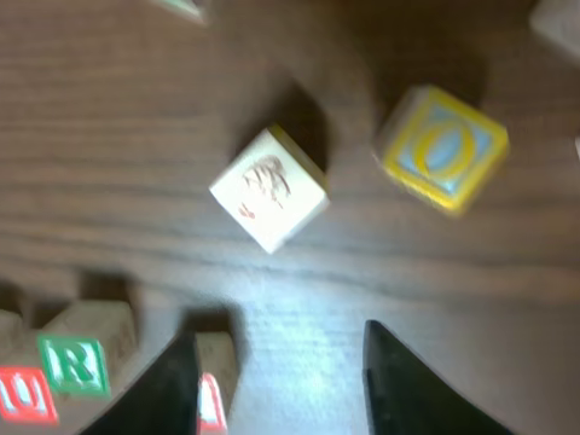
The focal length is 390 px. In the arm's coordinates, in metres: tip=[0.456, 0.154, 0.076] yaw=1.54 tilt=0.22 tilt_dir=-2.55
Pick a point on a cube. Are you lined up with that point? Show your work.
Cube: at (270, 189)
Going straight down, the gripper lands at: (296, 249)
Offset right in the picture ≈ -0.007 m
Offset up in the picture ≈ 0.033 m
Picture right, in the arm's axes = (cos(yaw), sin(yaw)) = (cos(1.54), sin(1.54)) = (0.031, 1.000)
Picture up, in the arm's axes = (-sin(yaw), cos(yaw)) = (-1.000, 0.031)
Move = offset right × picture right + offset up × picture up = -0.007 × (0.031, 1.000) + 0.033 × (-1.000, 0.031) = (-0.033, -0.006) m
Goal = tip + move = (0.456, 0.154) + (-0.033, -0.006) = (0.423, 0.148) m
Distance to move = √((-0.033)² + (-0.006)²) = 0.034 m
Lined up (within 0.02 m)? 0.034 ≥ 0.02, so no
